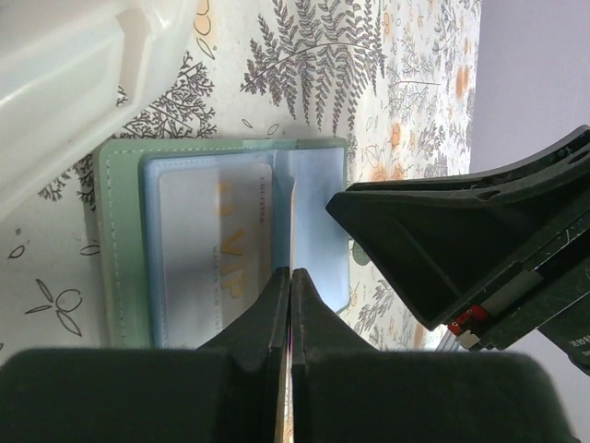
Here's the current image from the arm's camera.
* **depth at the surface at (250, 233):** 6.3 in
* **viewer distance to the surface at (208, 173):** 5.4 in
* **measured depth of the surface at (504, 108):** 23.7 in
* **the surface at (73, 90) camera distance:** 2.6 in
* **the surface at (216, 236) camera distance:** 5.6 in
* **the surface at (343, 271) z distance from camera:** 9.1 in
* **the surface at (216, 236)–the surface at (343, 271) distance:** 4.3 in
